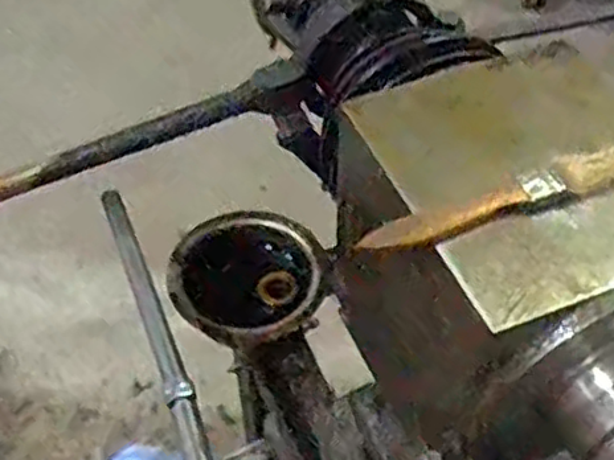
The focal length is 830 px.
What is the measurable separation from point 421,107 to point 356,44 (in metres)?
0.145

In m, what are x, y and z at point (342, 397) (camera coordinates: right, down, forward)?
(0.029, 0.138, 0.679)

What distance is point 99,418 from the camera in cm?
147.5

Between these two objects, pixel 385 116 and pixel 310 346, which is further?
pixel 310 346

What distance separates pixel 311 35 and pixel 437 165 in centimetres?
16.2

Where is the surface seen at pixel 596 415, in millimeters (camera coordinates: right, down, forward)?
(143, 92, 407)

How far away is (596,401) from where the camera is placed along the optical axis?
0.407 m

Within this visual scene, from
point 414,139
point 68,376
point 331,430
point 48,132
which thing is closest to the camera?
point 414,139

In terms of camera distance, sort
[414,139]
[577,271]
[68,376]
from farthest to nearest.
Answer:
[68,376] > [414,139] > [577,271]

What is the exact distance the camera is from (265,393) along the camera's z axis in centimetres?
70.1

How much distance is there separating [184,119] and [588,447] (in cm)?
35.3

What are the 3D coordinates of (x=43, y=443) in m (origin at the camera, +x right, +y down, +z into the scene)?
(-0.465, 0.376, 1.456)

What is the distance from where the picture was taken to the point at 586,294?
385 mm

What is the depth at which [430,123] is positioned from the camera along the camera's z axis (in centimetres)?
47.8

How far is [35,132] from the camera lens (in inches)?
21.12

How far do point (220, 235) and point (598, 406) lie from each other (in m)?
0.390

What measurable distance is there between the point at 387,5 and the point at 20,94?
0.265 meters

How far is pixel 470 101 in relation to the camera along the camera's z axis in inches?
18.69

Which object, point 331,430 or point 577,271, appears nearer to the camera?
point 577,271

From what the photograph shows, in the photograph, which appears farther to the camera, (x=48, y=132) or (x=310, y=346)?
(x=310, y=346)

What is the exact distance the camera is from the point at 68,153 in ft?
1.878

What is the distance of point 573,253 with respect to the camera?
406mm
